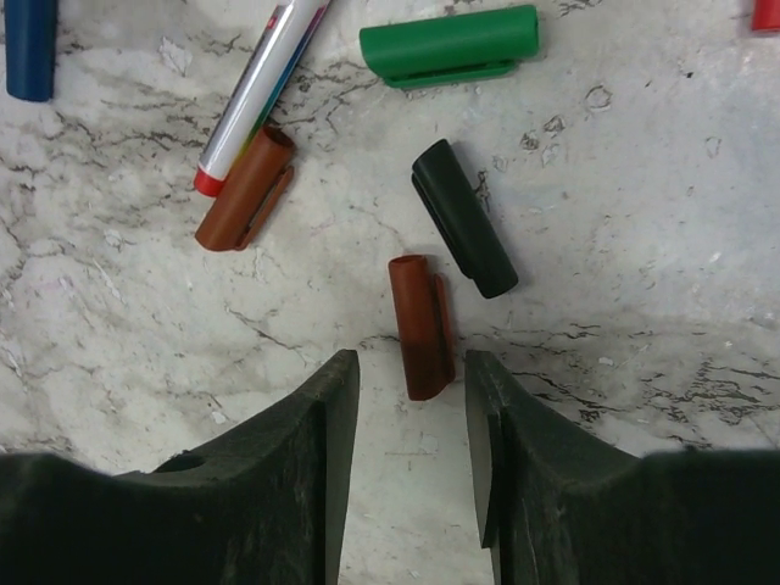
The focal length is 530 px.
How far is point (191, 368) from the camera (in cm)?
19.2
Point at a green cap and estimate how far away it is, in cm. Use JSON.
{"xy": [450, 49], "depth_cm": 12.3}
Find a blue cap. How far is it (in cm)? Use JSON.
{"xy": [26, 72], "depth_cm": 16.0}
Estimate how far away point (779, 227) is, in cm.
12.3
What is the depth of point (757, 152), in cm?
12.0
